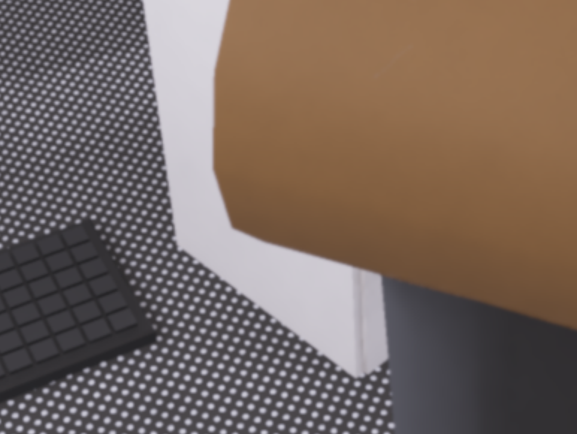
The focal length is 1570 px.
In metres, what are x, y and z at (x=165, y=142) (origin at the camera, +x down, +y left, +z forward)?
(-0.052, 0.086, 1.112)

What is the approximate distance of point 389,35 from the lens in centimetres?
30.8

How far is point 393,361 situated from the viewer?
40.8 cm

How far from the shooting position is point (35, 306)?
3.695ft

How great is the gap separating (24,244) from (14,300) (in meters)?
0.059

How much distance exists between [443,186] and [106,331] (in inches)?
31.83

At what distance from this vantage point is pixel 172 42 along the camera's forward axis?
102.9 cm

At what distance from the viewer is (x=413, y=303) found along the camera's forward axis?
1.213 feet

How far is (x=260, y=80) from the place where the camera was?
0.318 m

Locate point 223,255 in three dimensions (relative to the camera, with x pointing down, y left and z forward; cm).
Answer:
(2.7, 4.6, 113.4)

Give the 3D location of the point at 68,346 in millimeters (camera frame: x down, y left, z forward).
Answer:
(88, 150, 1093)

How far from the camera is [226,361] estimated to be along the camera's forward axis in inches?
43.19

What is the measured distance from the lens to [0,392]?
107.4 centimetres

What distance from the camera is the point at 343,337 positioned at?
3.487 feet
